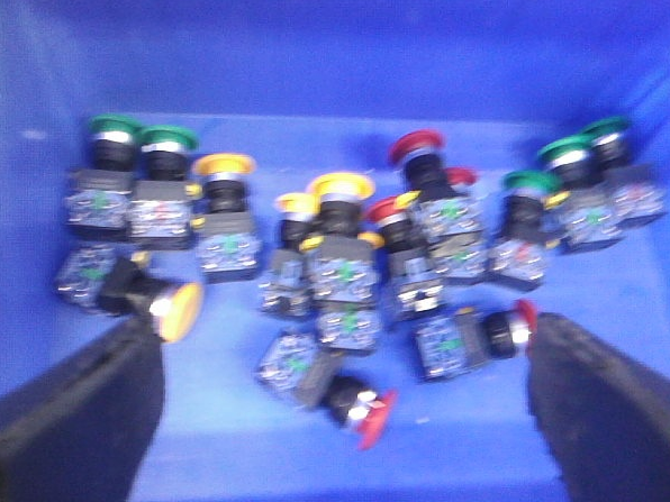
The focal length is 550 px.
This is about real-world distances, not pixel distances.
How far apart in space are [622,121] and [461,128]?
0.367 ft

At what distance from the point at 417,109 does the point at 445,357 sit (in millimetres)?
180

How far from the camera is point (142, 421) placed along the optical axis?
3.99 inches

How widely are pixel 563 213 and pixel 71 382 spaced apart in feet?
1.178

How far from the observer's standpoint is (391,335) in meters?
0.363

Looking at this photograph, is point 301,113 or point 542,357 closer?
point 542,357

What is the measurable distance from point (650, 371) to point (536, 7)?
0.285m

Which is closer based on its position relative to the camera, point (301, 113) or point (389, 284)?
point (389, 284)

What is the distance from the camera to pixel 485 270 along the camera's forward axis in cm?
36.3

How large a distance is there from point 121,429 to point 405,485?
0.277 meters

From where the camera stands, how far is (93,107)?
360mm

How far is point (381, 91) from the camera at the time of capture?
0.377 m

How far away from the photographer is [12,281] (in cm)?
27.9

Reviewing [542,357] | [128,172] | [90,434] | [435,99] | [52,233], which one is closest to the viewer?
[90,434]

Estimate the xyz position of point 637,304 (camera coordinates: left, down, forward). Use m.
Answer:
(-0.210, 0.037, 0.385)

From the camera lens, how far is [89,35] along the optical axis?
31.3 cm

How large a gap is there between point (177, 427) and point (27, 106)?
197 mm

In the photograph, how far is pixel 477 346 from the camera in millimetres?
339

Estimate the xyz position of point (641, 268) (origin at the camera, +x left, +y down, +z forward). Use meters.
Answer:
(-0.217, 0.013, 0.393)

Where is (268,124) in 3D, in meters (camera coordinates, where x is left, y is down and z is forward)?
(0.049, -0.092, 0.398)

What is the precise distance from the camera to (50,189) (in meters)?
0.319

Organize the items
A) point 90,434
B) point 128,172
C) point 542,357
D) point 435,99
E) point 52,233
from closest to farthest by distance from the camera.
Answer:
point 90,434, point 542,357, point 52,233, point 128,172, point 435,99

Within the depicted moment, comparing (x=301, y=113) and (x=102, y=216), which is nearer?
(x=102, y=216)
